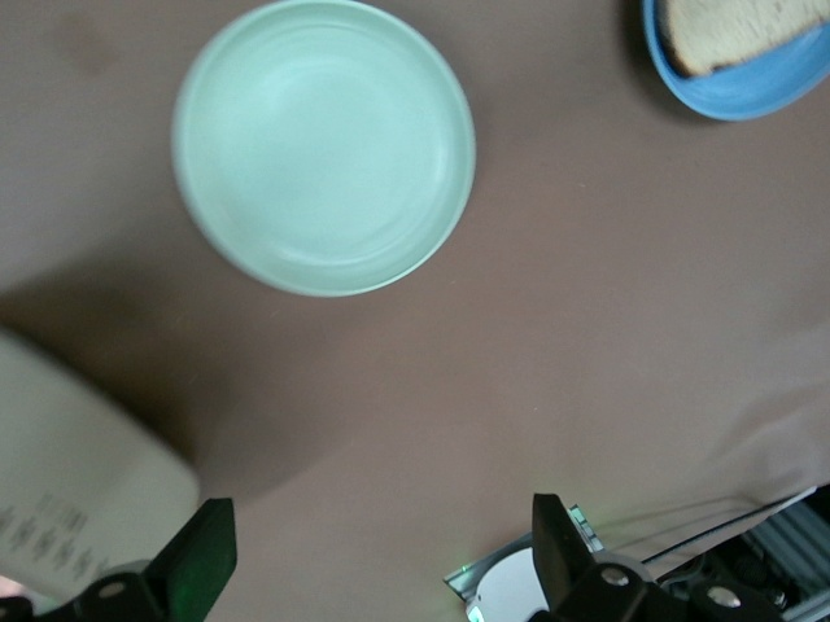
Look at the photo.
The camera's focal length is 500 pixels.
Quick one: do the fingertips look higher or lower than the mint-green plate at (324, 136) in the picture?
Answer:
lower
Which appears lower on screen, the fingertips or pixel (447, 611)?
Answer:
pixel (447, 611)
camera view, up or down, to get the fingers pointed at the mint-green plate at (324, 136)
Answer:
up
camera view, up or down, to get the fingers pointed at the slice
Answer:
up
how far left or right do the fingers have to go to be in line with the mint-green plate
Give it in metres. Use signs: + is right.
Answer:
-0.057
